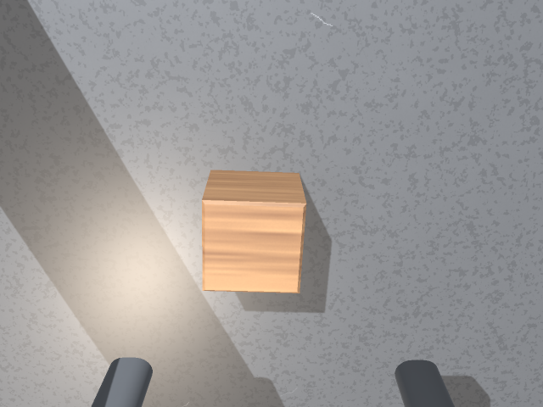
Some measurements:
Operator: how far sideways is the point at (x=137, y=304) from the tool tip
Report lengths in mm.
Robot: left 73
Operator: how far ahead of the gripper tips is the block located at (x=253, y=231) along its axis
Report lengths in mm.
Robot: 58
Operator: Which way should the end effector shift to line up with the point at (x=412, y=268), left or right?
Robot: right
Operator: left/right + up/down from the tool axis to the block located at (x=253, y=231)
Report lengths in mm.
Robot: left 9, up 22
Operator: The point at (x=500, y=344), left of the hand or right of it?
Robot: right
Operator: How far ahead along the tool axis is the point at (x=412, y=268) from the TCP? Report lengths in mm.
Robot: 103
